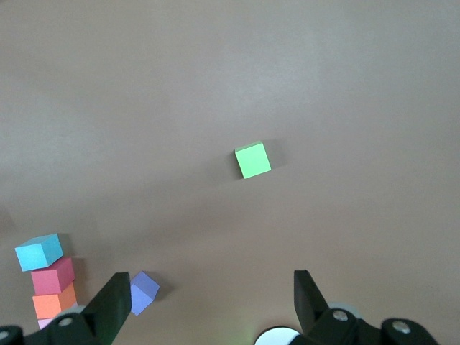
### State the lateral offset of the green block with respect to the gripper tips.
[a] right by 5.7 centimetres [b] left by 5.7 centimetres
a

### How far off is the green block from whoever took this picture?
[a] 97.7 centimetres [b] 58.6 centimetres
b

